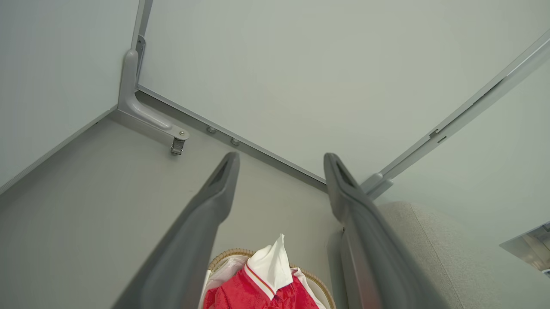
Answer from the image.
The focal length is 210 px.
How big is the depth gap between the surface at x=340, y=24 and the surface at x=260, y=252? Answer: 0.131 metres
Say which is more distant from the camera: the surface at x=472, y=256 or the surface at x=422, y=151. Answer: the surface at x=422, y=151
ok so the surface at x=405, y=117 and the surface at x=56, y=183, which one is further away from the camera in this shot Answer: the surface at x=405, y=117
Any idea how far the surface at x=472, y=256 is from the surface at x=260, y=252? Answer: 0.521 metres
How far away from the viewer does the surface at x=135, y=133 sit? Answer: 0.644 metres
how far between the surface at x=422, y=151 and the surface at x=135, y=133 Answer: 1.011 metres
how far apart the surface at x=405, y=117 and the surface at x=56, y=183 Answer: 0.991 metres
